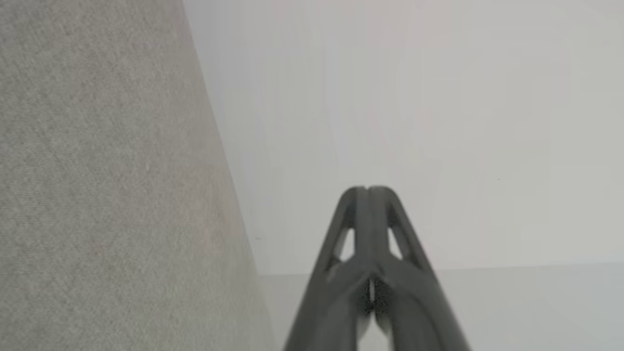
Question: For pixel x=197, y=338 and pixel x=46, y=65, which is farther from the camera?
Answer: pixel x=197, y=338

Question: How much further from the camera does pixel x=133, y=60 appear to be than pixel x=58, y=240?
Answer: 63 mm

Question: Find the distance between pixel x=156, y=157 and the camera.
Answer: 312 mm

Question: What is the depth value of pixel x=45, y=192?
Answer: 211 mm

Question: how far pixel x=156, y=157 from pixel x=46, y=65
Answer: 110 mm

